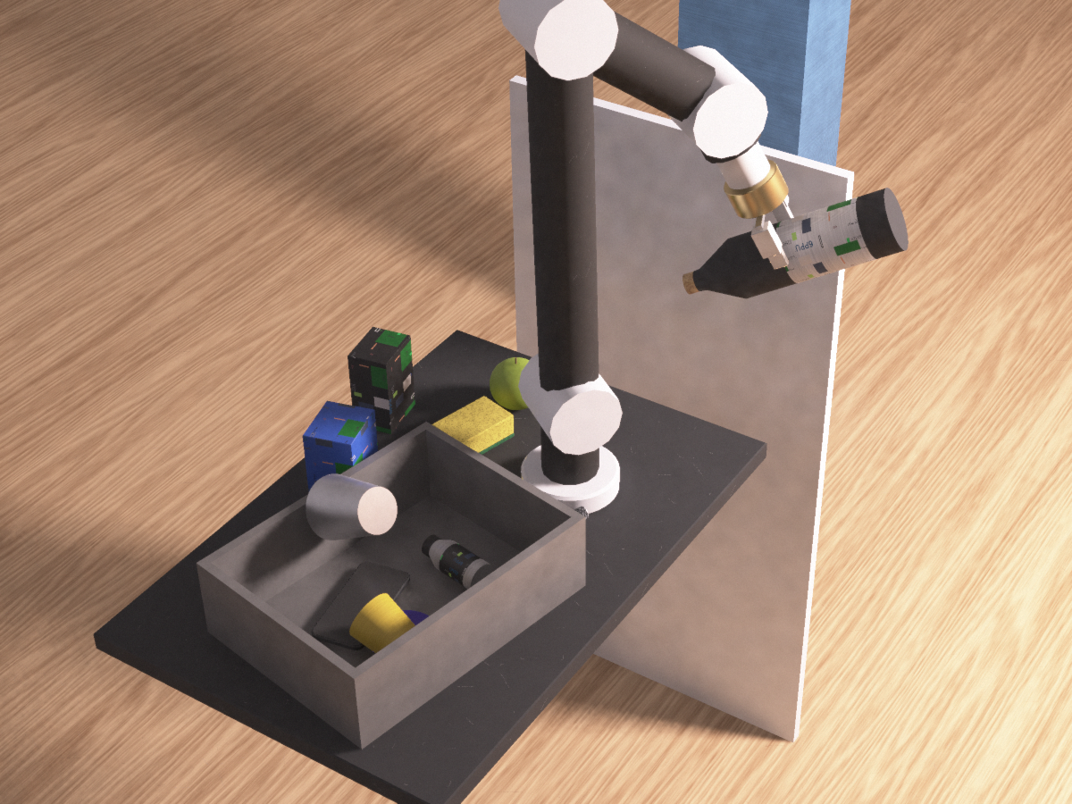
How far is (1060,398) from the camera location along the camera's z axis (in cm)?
411.3

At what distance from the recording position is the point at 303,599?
96.76 inches

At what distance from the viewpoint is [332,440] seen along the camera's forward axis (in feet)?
8.142

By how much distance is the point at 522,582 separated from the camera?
7.733ft

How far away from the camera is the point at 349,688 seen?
219.5cm

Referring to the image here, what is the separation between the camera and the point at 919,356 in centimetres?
425.0

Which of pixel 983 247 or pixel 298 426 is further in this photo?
pixel 983 247

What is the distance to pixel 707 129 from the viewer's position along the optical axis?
2.371 m

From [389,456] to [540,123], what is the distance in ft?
1.742

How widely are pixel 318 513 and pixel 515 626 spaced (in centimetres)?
29.7

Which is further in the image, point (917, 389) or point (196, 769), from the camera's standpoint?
point (917, 389)

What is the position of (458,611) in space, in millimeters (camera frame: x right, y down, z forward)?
(-95, 257, 2278)

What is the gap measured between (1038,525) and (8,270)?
8.351 ft

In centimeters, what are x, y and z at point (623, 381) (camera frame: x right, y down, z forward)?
(14.6, -3.3, 307.8)

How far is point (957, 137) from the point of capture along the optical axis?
507.4cm

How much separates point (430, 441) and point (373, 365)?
18.1 cm

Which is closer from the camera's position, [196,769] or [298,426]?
[196,769]
